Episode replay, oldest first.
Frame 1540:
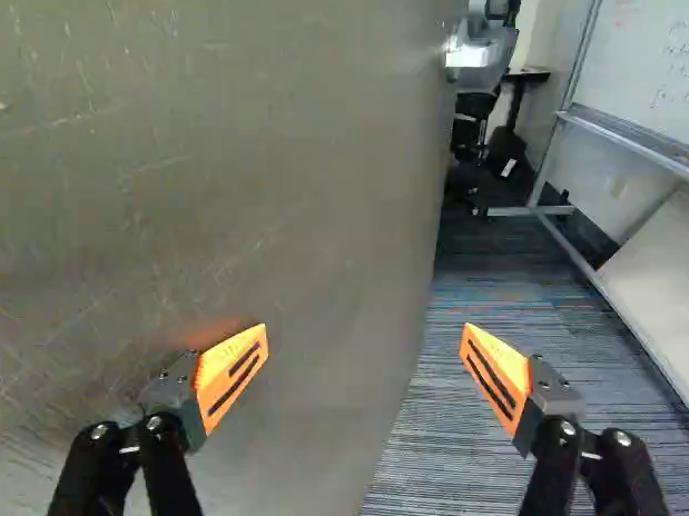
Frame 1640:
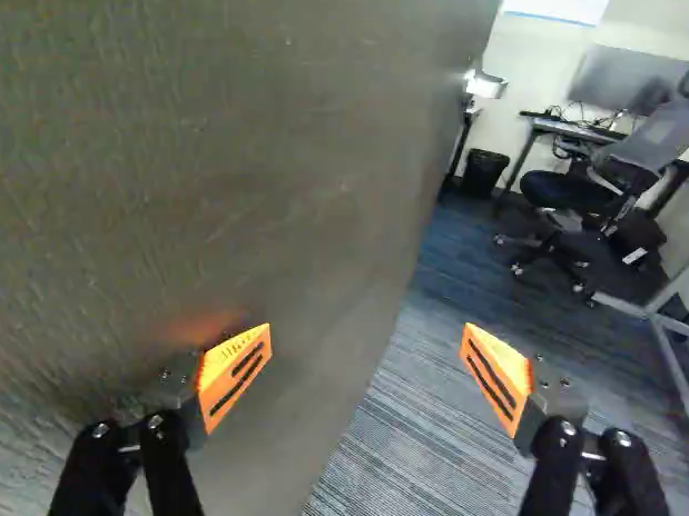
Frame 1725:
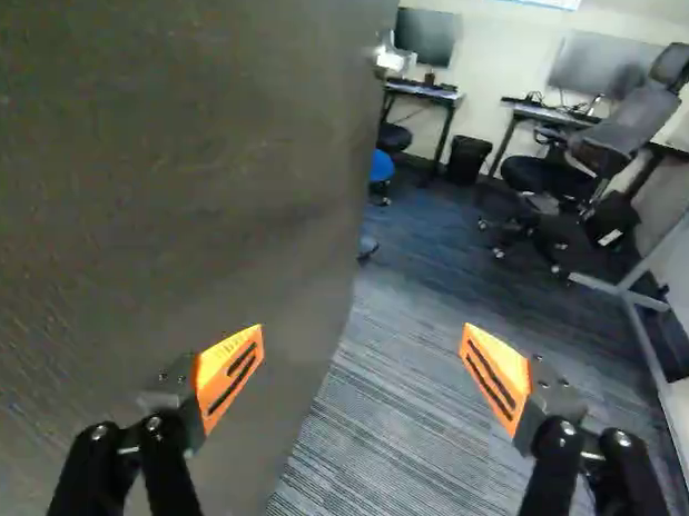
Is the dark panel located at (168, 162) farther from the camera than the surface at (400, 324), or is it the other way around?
the surface at (400, 324)
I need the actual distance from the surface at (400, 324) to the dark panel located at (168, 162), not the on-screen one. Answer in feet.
3.9 ft
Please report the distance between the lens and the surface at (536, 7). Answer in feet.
6.5 ft
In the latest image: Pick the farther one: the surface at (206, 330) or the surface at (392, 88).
the surface at (392, 88)
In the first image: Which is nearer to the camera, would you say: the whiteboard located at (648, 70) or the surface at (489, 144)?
the whiteboard located at (648, 70)
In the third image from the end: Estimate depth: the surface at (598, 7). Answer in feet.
3.6 ft
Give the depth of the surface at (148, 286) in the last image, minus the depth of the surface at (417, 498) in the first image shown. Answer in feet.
-1.7 ft
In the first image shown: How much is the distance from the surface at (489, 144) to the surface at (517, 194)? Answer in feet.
2.8 ft
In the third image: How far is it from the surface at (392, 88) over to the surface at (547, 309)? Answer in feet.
6.5 ft
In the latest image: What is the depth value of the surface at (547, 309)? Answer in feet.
4.6 ft
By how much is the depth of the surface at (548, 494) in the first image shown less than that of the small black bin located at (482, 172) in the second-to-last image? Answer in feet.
8.0 ft
